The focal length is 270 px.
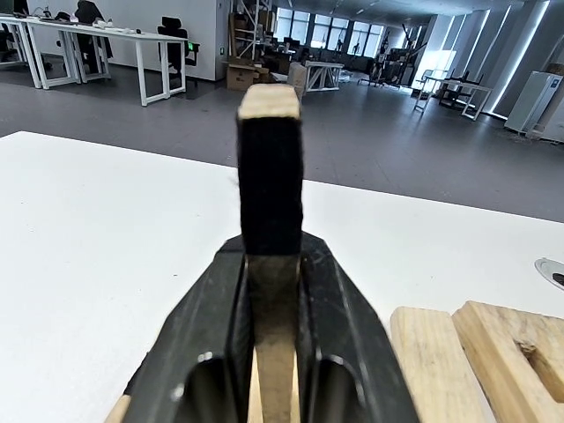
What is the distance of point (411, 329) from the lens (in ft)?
0.556

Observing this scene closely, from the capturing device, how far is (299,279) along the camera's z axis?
6.6 cm

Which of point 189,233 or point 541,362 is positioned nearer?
point 541,362

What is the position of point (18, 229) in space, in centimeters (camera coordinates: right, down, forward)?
(-22.9, 0.3, 22.9)

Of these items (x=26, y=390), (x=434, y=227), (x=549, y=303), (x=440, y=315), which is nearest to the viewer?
(x=26, y=390)

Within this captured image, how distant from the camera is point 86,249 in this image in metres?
0.222

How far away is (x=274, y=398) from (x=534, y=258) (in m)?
0.357

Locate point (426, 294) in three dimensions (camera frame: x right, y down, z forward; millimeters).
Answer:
(123, 59, 230)

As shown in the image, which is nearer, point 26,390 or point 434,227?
point 26,390

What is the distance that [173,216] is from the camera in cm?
27.3

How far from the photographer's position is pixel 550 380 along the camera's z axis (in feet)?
0.496

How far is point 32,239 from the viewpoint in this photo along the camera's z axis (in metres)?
0.223

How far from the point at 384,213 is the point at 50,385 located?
33.4cm

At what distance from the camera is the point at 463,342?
18.3 cm

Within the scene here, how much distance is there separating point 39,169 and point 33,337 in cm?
24.2

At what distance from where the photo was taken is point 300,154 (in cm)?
5.5

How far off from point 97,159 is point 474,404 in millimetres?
436
